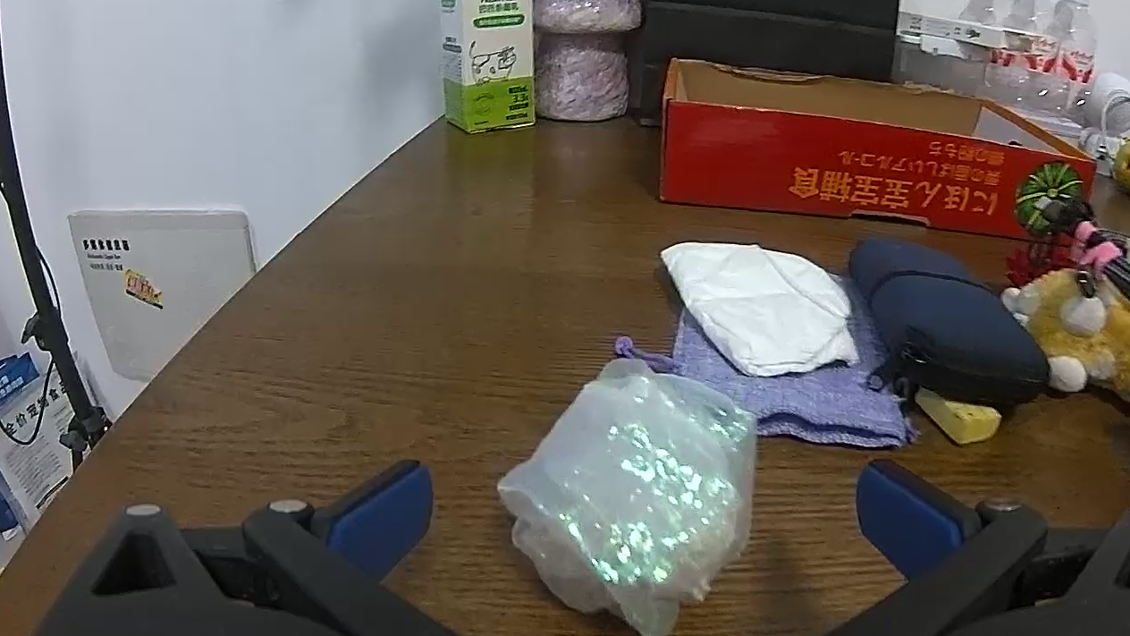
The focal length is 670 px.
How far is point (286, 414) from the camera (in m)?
0.231
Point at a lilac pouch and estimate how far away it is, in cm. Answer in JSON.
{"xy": [793, 394], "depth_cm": 24.6}
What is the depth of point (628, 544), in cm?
13.6
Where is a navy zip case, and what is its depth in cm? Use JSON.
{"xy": [945, 323], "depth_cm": 24.7}
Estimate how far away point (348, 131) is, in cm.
78.0
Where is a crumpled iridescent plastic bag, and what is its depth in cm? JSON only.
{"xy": [641, 475], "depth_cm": 14.5}
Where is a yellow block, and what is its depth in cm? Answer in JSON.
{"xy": [963, 421], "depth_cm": 22.9}
